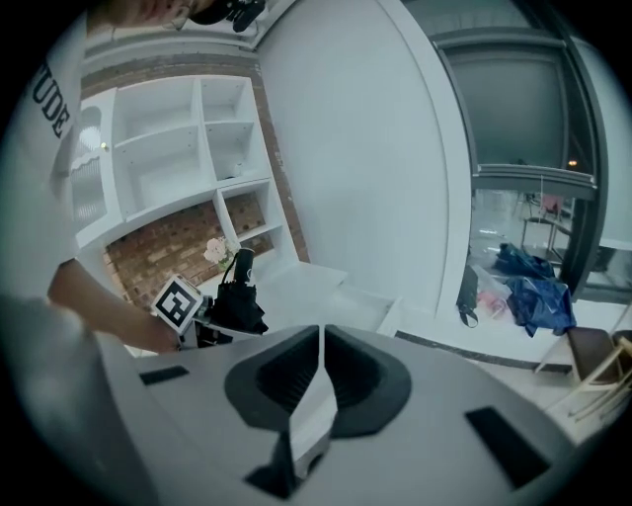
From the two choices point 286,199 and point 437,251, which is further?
point 286,199

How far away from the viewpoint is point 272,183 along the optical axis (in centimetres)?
72.7

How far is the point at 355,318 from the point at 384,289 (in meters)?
0.49

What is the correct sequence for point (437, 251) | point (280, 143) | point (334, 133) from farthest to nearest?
point (280, 143)
point (334, 133)
point (437, 251)

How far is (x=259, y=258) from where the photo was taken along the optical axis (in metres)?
0.95

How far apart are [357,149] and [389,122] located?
0.679 ft

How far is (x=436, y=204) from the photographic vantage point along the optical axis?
0.54m

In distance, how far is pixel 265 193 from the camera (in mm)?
792

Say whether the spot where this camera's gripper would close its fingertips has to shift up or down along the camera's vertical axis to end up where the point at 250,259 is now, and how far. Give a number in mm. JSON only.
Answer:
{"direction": "up", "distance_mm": 41}

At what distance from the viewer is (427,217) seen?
597mm

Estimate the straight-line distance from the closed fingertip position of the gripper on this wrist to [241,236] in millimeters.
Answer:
710

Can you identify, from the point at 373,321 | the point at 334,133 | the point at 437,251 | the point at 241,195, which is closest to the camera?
the point at 373,321

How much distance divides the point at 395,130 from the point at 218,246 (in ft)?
3.04

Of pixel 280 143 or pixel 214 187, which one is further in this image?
pixel 280 143

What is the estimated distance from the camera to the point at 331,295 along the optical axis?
61.2 centimetres

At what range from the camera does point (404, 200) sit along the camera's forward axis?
635 mm

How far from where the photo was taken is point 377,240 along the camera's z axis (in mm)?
828

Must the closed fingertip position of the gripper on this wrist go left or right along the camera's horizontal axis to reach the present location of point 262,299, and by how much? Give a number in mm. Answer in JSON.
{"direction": "left", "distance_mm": 249}

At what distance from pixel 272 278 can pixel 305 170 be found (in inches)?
29.41

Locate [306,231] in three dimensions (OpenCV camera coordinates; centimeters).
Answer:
(-11.9, -18.1, 122.9)

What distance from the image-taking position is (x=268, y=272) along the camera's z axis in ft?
2.70

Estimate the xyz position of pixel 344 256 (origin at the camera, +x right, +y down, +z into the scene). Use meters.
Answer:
(0.167, 0.021, 1.063)

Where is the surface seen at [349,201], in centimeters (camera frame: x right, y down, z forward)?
(16.5, -30.8, 84.2)

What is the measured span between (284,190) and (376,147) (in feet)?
2.47

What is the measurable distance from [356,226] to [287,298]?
576 mm

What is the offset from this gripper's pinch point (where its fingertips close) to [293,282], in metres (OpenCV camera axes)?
(-0.122, 0.083, 0.590)
